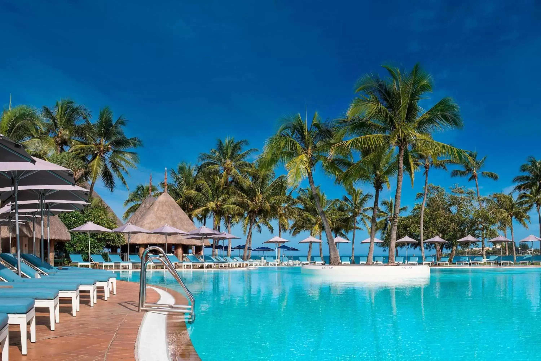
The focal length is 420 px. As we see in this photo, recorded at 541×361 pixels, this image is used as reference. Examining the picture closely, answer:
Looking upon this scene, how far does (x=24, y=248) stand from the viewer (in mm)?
19766

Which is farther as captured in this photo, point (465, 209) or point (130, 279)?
point (465, 209)

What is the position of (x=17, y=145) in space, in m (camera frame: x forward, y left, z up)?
(4.47, 2.68, 0.37)

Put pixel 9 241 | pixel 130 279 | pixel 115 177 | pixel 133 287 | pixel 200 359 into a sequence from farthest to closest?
pixel 115 177
pixel 9 241
pixel 130 279
pixel 133 287
pixel 200 359

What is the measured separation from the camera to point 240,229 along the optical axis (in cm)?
3569

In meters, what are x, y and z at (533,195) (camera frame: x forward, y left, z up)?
(38.00, -23.71, -1.39)

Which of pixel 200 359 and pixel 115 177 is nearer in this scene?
pixel 200 359

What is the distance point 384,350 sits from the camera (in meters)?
5.10

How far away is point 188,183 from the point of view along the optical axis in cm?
3759

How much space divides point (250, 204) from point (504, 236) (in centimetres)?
2112

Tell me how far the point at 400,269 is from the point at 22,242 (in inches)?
658

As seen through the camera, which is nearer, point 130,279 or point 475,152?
point 130,279

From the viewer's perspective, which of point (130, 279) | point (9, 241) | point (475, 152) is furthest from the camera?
point (475, 152)

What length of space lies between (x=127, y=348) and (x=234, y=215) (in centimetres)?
2817

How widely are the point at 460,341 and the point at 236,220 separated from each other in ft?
95.1

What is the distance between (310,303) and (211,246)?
28064 mm

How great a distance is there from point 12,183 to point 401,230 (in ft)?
110

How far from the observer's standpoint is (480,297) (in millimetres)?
10797

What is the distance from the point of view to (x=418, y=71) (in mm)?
17672

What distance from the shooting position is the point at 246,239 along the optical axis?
32.2 m

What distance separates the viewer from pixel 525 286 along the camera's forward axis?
46.9ft

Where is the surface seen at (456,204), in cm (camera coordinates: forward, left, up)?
(3294, -1450, -189)

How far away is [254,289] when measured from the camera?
40.1ft
